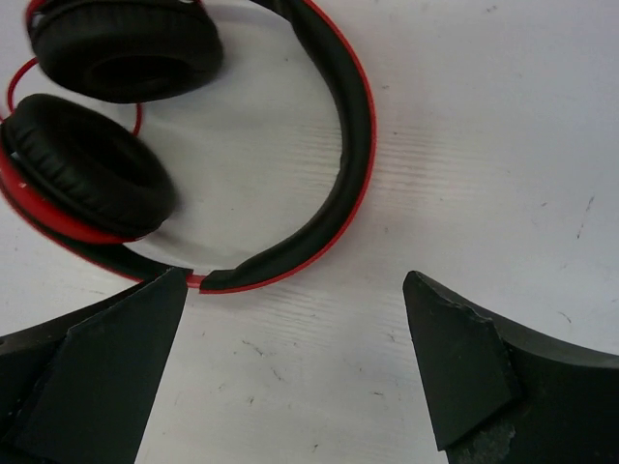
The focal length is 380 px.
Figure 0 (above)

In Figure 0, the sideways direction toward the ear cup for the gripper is left.
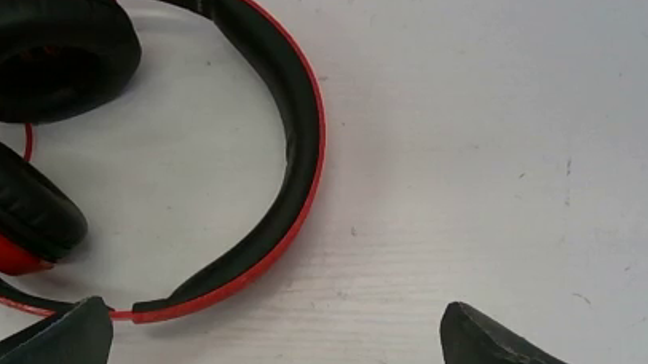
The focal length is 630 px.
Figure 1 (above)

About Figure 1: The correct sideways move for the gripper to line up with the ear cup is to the left.
